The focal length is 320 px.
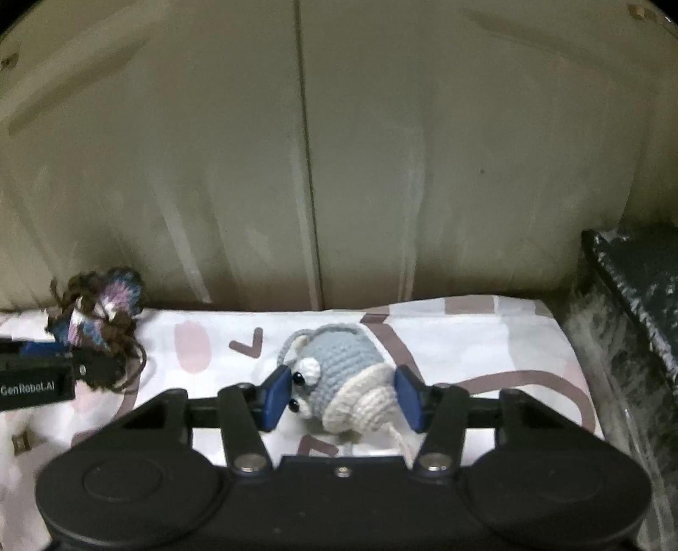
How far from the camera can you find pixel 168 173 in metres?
0.17

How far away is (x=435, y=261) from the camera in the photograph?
22.0cm

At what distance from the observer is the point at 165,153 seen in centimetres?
15.7

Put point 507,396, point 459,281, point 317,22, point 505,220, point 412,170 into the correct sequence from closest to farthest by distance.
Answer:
point 507,396, point 317,22, point 412,170, point 505,220, point 459,281

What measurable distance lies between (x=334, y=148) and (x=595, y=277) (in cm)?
18.7

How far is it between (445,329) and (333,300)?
87 mm

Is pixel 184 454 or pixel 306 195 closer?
pixel 184 454

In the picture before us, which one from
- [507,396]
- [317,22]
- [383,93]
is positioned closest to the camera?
[507,396]

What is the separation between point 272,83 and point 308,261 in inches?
4.78

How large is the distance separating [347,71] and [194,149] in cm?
10.0

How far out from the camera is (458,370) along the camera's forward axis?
18.5 cm

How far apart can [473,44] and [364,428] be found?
0.675 ft

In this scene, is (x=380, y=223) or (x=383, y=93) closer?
(x=383, y=93)

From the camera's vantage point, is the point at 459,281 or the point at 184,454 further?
the point at 459,281

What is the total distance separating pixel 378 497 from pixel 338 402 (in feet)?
0.29

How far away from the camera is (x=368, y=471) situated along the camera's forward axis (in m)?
0.05

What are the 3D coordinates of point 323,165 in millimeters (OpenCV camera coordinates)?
(-14, -73, 172)

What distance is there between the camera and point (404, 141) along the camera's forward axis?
0.16 meters

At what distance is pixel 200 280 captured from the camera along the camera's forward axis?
226 mm

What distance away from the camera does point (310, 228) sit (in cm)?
20.1

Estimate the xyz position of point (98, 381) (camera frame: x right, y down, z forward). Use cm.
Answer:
(-17.6, 6.4, 16.4)

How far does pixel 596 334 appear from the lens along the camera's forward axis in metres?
0.16

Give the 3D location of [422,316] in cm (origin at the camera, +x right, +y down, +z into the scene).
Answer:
(5.3, 1.8, 21.5)
